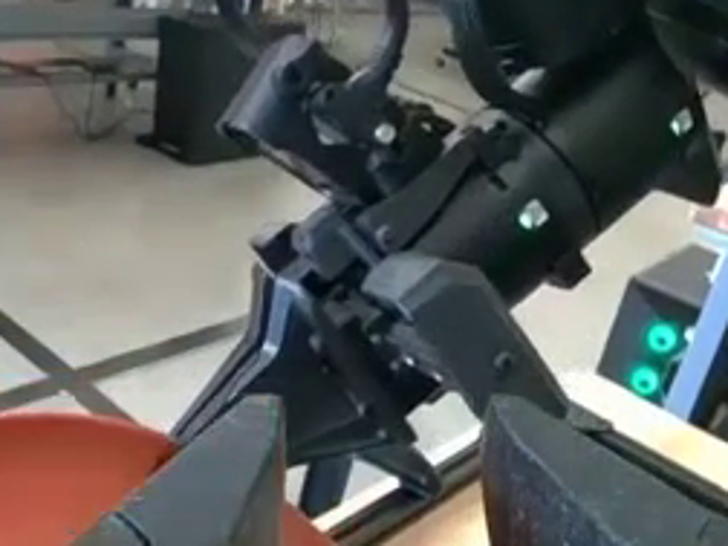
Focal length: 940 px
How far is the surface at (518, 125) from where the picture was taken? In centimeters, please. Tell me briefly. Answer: In camera coordinates, the surface at (518, 125) has a depth of 28.7cm.
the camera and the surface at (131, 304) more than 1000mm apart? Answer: yes
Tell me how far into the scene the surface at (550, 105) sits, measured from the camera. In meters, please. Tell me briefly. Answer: From the viewpoint of this photo, the surface at (550, 105) is 0.289m away.
